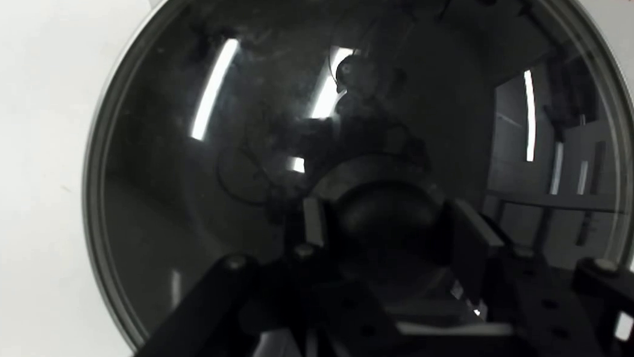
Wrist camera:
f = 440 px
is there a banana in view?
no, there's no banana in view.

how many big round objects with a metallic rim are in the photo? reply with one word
one

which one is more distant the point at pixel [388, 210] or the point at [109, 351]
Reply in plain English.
Probably the point at [109, 351].

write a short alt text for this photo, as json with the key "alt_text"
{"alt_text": "a shiny, dark round object with a metallic rim on a white surface, with black gripper parts in front of it"}

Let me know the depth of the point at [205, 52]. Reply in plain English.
Close to 19.9 cm.

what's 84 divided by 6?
84 divided by 6 is 14.

